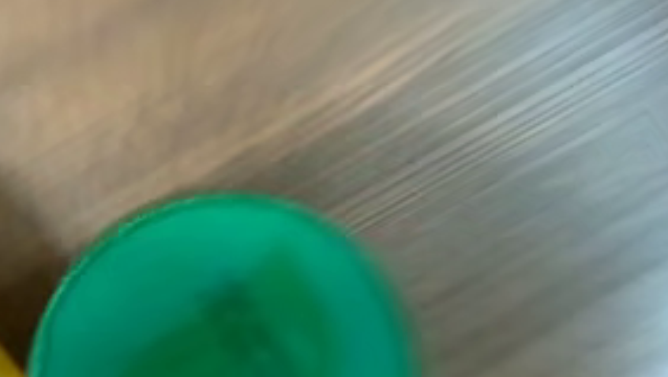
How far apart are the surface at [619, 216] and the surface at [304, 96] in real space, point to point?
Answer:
About 10.4 cm, straight-line.
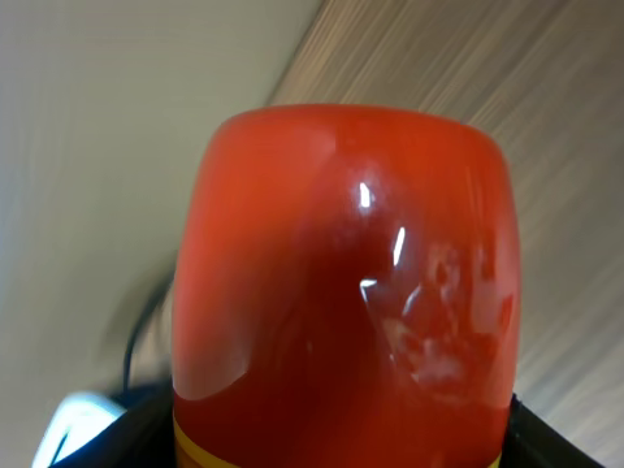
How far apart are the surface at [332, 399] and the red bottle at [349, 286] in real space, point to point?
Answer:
About 1.7 cm, straight-line.
